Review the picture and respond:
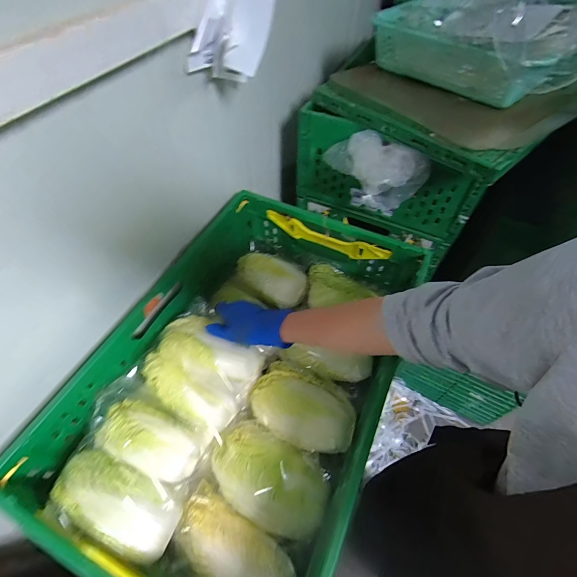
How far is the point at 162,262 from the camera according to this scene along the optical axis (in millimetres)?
583

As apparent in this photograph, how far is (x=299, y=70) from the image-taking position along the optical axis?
1037mm

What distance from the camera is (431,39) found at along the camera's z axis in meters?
0.64

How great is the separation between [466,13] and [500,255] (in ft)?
1.62

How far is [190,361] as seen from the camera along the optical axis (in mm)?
501

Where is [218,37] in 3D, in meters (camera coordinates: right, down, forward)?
(-0.096, -0.345, 0.435)

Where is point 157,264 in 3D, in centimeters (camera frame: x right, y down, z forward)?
(-23.9, -4.3, 58.0)

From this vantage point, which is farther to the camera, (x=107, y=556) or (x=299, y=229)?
(x=299, y=229)

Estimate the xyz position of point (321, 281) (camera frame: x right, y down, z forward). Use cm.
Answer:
(7.4, -1.7, 71.3)

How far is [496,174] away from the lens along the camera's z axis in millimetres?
524

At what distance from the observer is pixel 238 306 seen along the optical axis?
1.797ft

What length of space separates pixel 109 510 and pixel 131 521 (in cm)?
2.9

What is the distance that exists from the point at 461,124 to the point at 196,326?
75.6cm

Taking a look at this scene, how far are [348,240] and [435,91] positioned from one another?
16.87 inches

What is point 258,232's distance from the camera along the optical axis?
30.53 inches

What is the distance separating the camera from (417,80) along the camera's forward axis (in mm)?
737

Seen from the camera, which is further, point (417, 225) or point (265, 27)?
point (417, 225)

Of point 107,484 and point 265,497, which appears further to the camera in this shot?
point 265,497

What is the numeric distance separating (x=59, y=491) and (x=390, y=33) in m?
1.03

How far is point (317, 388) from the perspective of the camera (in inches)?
23.11

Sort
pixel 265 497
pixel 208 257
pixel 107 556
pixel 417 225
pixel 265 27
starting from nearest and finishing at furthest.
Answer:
pixel 107 556
pixel 265 27
pixel 265 497
pixel 208 257
pixel 417 225

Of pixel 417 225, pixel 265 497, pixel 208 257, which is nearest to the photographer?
pixel 265 497

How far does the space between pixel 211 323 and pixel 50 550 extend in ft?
1.08
